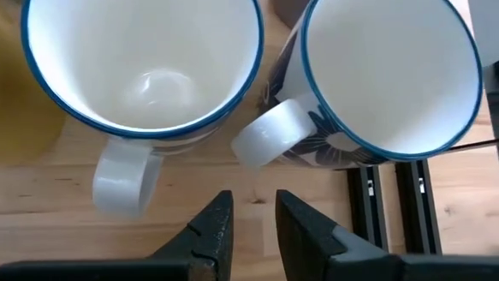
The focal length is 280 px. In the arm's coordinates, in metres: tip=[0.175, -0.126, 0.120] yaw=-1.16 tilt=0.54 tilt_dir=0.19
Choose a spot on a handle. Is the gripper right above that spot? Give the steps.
Handle: at (285, 125)
Going straight down, the gripper lands at: (222, 201)
Error right in the picture ≈ 0.010 m
Error up in the picture ≈ 0.030 m
Picture right, in the arm's axes = (cos(yaw), sin(yaw)) = (cos(-1.16), sin(-1.16)) = (0.399, -0.917)
Picture up, in the arm's axes = (-sin(yaw), cos(yaw)) = (0.917, 0.399)
Move = error right · picture right + error up · picture up = 0.010 · (0.399, -0.917) + 0.030 · (0.917, 0.399) = (0.032, 0.003) m
Target = tip + move = (0.175, -0.126) + (0.032, 0.003) = (0.207, -0.123) m
Length of the move = √(0.032² + 0.003²) = 0.032 m
Lined up (within 0.02 m)? 0.032 ≥ 0.02, so no
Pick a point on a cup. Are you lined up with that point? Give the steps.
Cup: at (144, 64)
Going straight down, the gripper lands at: (222, 201)
Error right in the picture ≈ -0.059 m
Error up in the picture ≈ 0.087 m
Picture right, in the arm's axes = (cos(yaw), sin(yaw)) = (cos(-1.16), sin(-1.16)) = (0.399, -0.917)
Picture up, in the arm's axes = (-sin(yaw), cos(yaw)) = (0.917, 0.399)
Move = error right · picture right + error up · picture up = -0.059 · (0.399, -0.917) + 0.087 · (0.917, 0.399) = (0.056, 0.089) m
Target = tip + move = (0.175, -0.126) + (0.056, 0.089) = (0.231, -0.037) m
Length of the move = √(0.056² + 0.089²) = 0.105 m
Lined up (within 0.02 m)? 0.105 ≥ 0.02, so no
